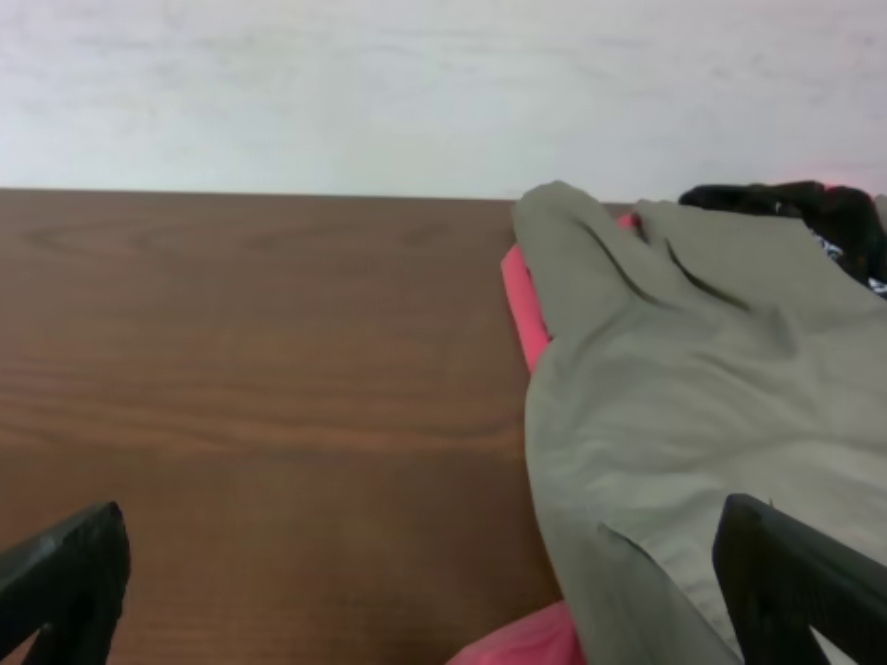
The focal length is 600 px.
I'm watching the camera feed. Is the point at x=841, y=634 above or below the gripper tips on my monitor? below
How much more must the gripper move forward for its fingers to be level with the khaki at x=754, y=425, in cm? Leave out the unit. 19.0
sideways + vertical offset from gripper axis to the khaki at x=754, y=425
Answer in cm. right by 17.4, then down by 10.2
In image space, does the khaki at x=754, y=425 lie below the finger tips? no
